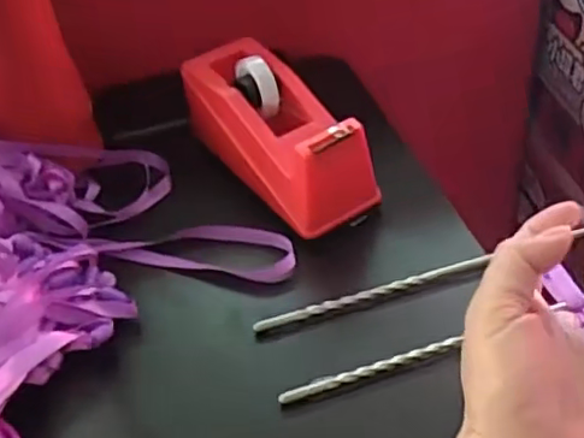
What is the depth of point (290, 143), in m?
0.443
